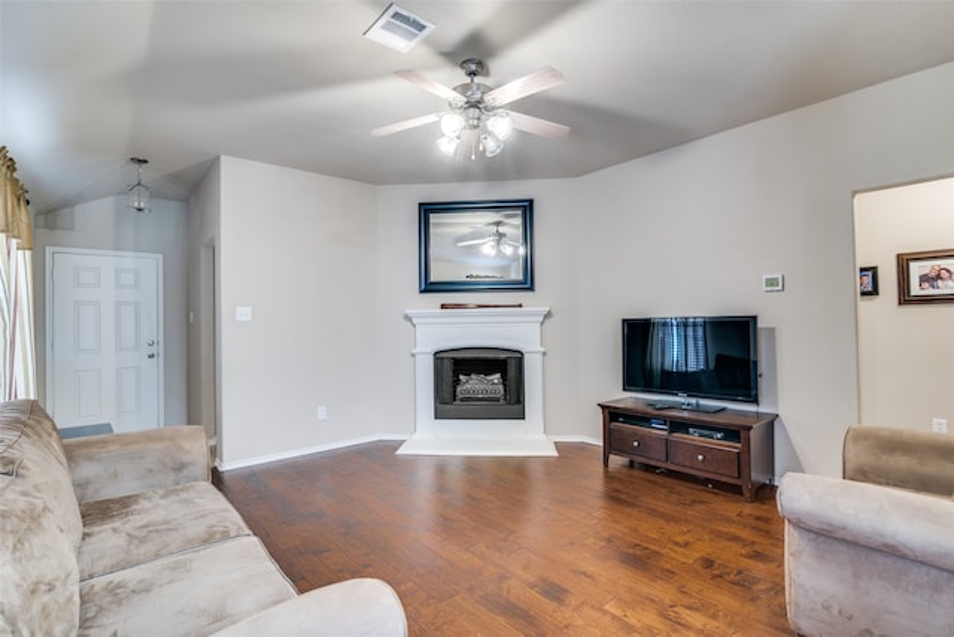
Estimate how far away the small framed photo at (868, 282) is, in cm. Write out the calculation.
Endpoints: (867, 266), (869, 296)
Actual size ≈ 25.0 cm
Size in pixels = √((869 − 867)² + (296 − 266)²) = 30 px
Focal length ≈ 450 px
Distance = focal length × actual size ÷ size in pixels = 450 × 25.0 ÷ 30 = 375.0 cm
